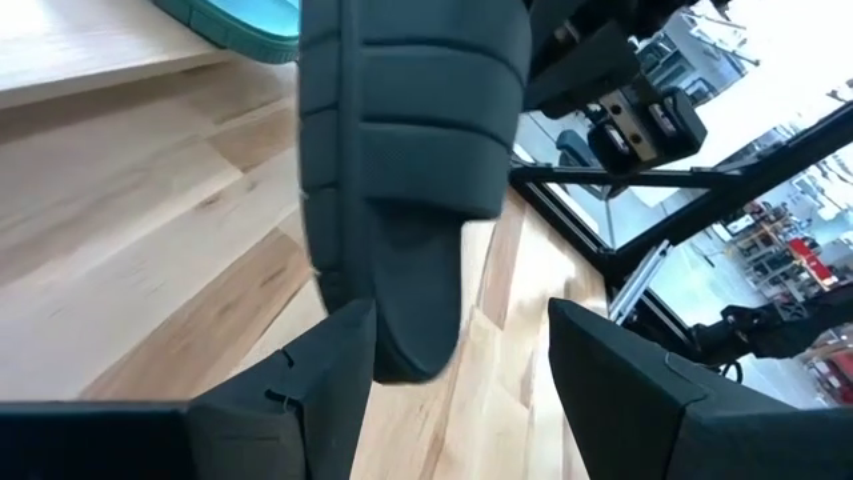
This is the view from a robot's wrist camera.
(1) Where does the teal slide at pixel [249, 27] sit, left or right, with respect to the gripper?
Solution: left
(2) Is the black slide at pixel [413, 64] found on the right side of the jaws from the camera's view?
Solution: nope
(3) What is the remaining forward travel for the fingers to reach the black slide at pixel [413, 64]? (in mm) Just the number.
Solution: 32
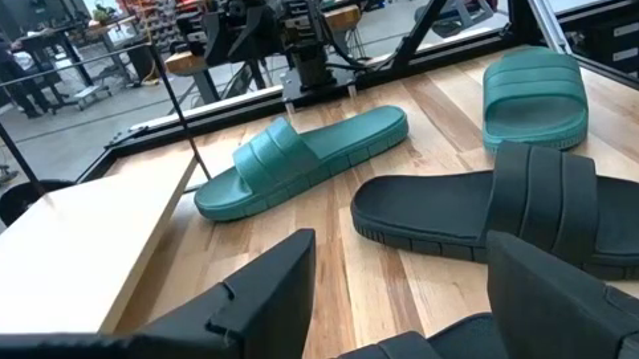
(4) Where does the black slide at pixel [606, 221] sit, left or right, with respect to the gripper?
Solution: right
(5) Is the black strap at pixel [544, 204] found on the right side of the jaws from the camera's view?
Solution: yep
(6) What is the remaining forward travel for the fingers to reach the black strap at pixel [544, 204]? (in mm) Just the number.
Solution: 166
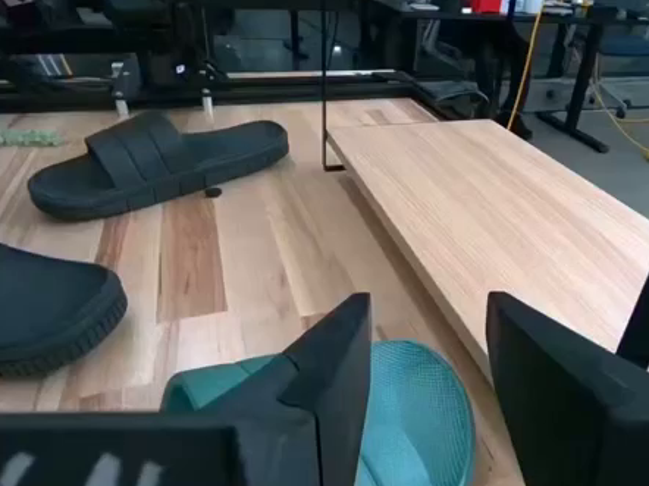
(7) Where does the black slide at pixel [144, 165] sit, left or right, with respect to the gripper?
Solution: left
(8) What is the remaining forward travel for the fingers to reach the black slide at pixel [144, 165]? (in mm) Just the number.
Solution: 304
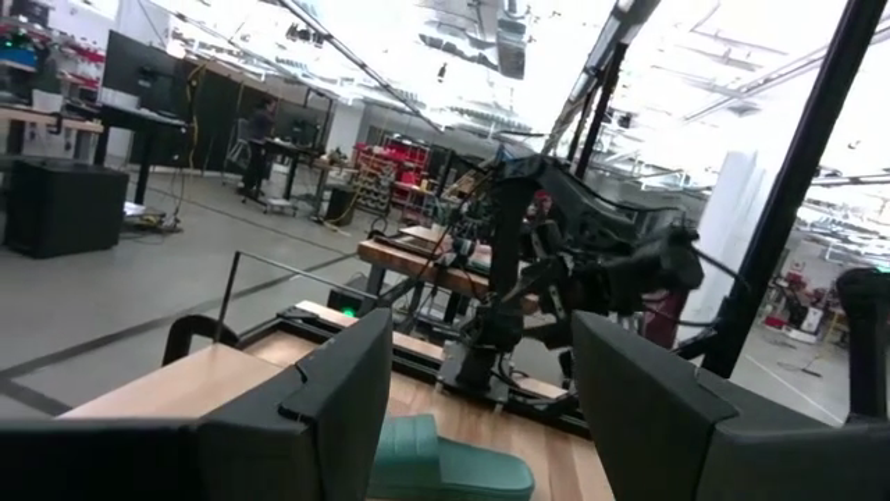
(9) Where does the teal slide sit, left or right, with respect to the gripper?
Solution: left
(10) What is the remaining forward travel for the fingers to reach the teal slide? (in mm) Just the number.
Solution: 286
